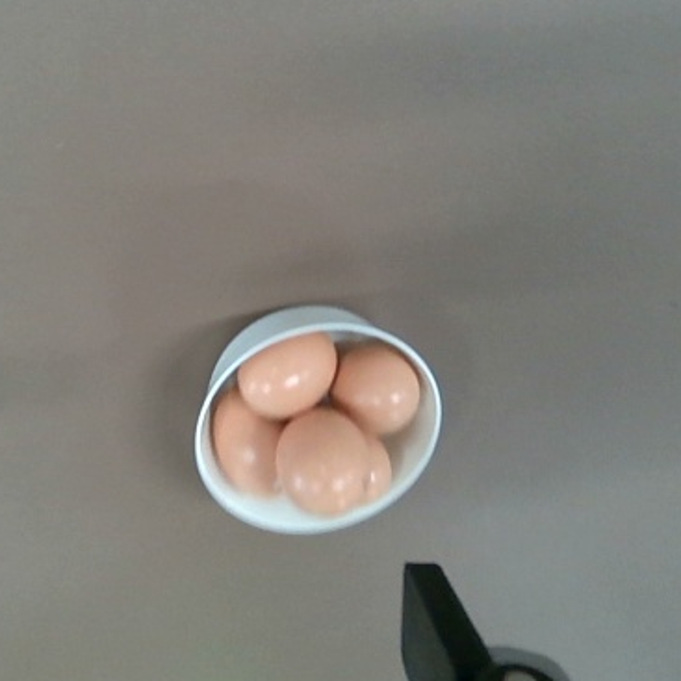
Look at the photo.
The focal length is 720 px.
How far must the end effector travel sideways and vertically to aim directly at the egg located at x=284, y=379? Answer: 30 millimetres to the right; 14 millimetres up
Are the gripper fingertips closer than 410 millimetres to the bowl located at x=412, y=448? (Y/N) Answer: Y
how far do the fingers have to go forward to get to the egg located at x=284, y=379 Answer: Around 156 millimetres
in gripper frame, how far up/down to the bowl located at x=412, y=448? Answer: 27 millimetres down
